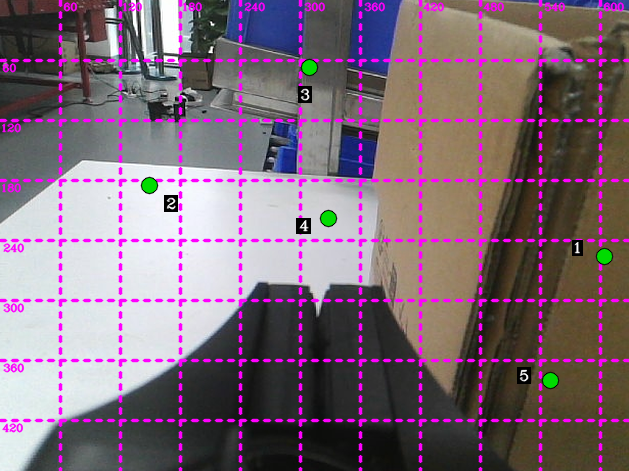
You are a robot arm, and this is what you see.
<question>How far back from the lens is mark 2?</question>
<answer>67.1cm</answer>
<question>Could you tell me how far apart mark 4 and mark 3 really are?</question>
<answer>22.7cm</answer>
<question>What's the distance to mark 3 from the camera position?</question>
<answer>69.8cm</answer>
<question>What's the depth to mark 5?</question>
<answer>13.2cm</answer>
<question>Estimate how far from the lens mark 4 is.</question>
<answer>62.4cm</answer>
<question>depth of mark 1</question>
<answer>11.7cm</answer>
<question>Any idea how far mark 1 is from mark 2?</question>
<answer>62.8cm</answer>
